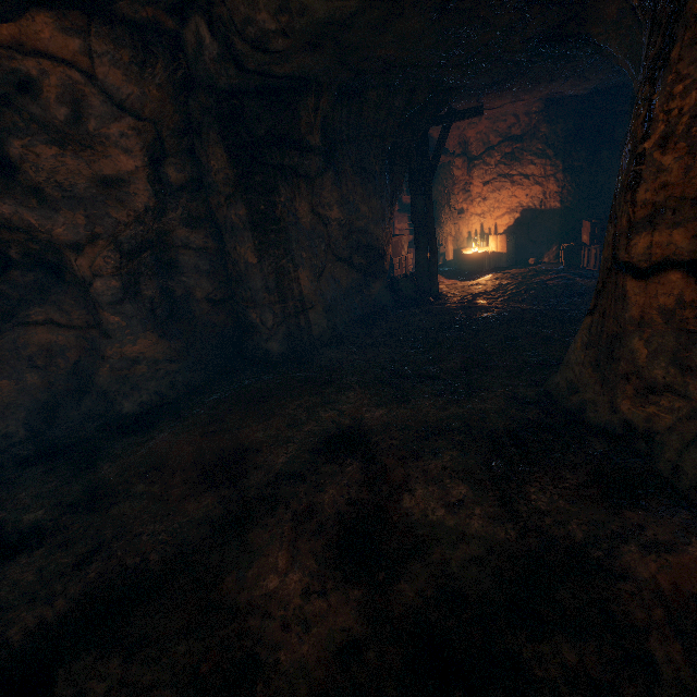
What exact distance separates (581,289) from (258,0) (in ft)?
27.0

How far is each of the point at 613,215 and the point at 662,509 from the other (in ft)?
7.73

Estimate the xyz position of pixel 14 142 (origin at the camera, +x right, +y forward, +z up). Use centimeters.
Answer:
(-453, 473, 280)

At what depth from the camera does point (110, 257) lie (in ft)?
17.8

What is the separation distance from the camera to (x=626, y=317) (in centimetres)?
297

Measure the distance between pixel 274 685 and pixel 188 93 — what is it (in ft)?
23.2

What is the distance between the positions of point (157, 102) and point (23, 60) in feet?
4.80

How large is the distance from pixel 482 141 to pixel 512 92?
11.5ft

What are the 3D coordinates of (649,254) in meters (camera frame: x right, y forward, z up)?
(2.28, 2.64, 0.71)

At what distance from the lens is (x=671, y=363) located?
8.96 feet

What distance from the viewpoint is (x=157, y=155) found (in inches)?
223

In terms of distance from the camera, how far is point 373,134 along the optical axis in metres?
7.27

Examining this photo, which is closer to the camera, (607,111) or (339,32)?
(339,32)

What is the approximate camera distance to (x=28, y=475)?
4305mm

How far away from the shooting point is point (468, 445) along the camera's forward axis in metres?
3.59

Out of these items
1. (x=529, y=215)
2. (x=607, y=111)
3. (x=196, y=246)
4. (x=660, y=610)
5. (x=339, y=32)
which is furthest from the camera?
(x=529, y=215)

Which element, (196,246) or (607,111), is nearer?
(196,246)

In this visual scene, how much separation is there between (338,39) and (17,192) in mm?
4788

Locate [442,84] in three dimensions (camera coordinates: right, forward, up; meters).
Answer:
(1.77, 6.55, 4.97)

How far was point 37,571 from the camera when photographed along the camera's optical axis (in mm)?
2871

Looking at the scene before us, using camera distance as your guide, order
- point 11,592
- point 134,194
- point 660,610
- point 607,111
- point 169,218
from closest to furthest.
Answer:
1. point 660,610
2. point 11,592
3. point 134,194
4. point 169,218
5. point 607,111

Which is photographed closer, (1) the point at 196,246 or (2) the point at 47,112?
(2) the point at 47,112

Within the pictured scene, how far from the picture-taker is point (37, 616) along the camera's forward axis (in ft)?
8.15
